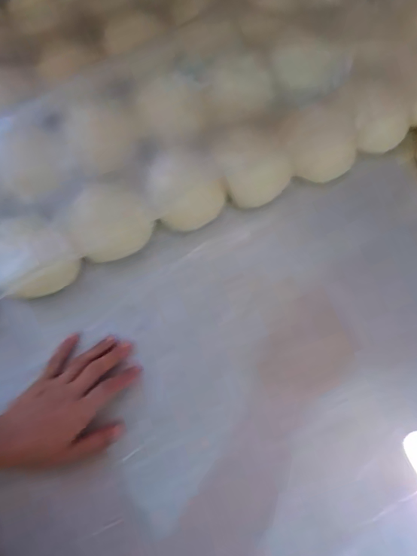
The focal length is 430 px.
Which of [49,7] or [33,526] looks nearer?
[33,526]

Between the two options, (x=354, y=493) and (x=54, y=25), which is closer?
(x=354, y=493)

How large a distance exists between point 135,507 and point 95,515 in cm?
4.1

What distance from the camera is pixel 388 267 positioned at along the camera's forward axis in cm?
50.7

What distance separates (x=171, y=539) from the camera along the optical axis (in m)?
0.455

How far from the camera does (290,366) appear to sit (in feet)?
1.614

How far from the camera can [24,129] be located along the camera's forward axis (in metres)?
0.447

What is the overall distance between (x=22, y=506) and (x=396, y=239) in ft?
1.633

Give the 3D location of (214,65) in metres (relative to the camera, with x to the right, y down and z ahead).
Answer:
(0.006, -0.232, 0.476)

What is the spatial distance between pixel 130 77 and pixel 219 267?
0.230 metres

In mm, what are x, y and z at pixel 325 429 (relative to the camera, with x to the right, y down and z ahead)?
(128, 165, 476)

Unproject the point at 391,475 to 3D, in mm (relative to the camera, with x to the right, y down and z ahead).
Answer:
(197, 211, 466)

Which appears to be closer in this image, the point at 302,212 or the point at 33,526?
the point at 33,526

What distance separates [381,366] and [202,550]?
276mm

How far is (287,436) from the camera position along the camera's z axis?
18.71 inches

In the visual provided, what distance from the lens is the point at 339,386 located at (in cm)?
48.5

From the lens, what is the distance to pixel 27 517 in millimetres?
427

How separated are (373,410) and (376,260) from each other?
0.557 ft

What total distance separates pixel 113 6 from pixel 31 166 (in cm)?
24.2

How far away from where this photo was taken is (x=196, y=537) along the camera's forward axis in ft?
1.496

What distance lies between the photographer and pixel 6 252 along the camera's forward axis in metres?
0.458
